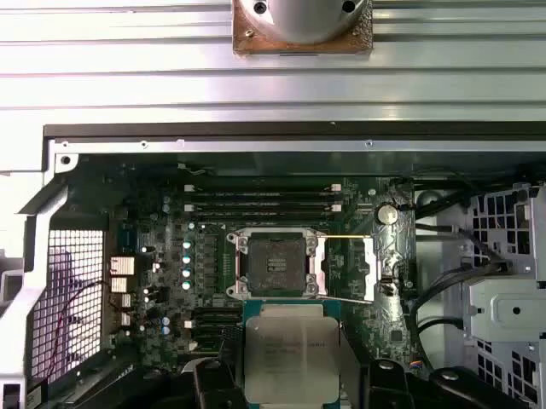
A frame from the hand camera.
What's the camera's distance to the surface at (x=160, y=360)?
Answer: 34.4cm
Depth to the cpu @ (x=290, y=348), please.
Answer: 15.1cm
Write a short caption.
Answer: A gripper holds a processor over the open socket of a computer motherboard.
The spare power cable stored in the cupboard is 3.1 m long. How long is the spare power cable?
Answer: The spare power cable is 3.1 m long.
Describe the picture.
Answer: Looking down into an open metal computer case, a black gripper holds a processor near the socket on a green motherboard, with memory slots above it and black cables to the right.
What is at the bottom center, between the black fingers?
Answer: A computer processor
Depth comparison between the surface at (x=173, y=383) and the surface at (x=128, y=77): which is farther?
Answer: the surface at (x=128, y=77)
